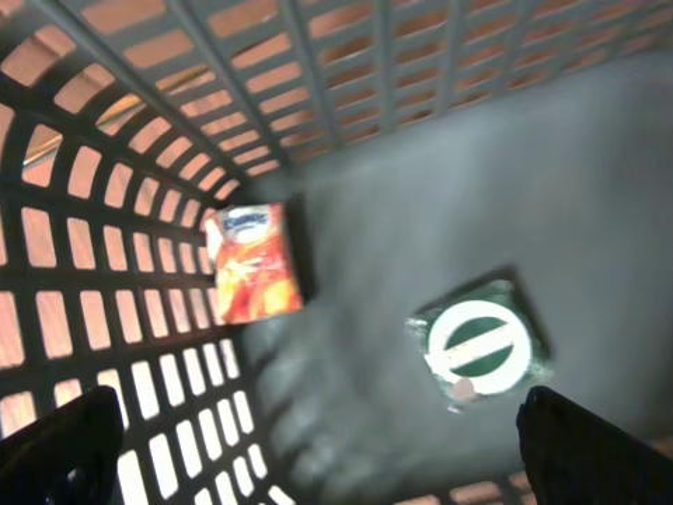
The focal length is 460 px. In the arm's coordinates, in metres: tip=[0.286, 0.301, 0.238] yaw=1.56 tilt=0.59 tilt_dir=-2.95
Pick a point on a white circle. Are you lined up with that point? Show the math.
White circle: pixel (473, 309)
Spot straight below the gripper: (356, 341)
Offset right in the image ≈ 0.074 m
Offset up in the image ≈ 0.023 m
Image right, in the arm's axes = (cos(yaw), sin(yaw)) = (cos(1.56), sin(1.56)) = (0.011, 1.000)
Image up, in the arm's axes = (-sin(yaw), cos(yaw)) = (-1.000, 0.011)
Move = offset right * image right + offset up * image up = 0.074 * (0.011, 1.000) + 0.023 * (-1.000, 0.011) = (-0.022, 0.074) m
Goal = tip + move = (0.286, 0.301) + (-0.022, 0.074) = (0.264, 0.375) m
Length of the move = sqrt((-0.022)^2 + 0.074^2) = 0.077 m
Lined up (within 0.02 m)? 0.077 >= 0.02, so no
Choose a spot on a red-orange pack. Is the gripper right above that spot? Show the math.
Red-orange pack: pixel (258, 293)
Spot straight below the gripper: (356, 341)
Offset right in the image ≈ -0.061 m
Offset up in the image ≈ 0.031 m
Image right, in the arm's axes = (cos(yaw), sin(yaw)) = (cos(1.56), sin(1.56)) = (0.011, 1.000)
Image up, in the arm's axes = (-sin(yaw), cos(yaw)) = (-1.000, 0.011)
Move = offset right * image right + offset up * image up = -0.061 * (0.011, 1.000) + 0.031 * (-1.000, 0.011) = (-0.032, -0.061) m
Goal = tip + move = (0.286, 0.301) + (-0.032, -0.061) = (0.254, 0.240) m
Length of the move = sqrt((-0.032)^2 + (-0.061)^2) = 0.069 m
Lined up (within 0.02 m)? 0.069 >= 0.02, so no
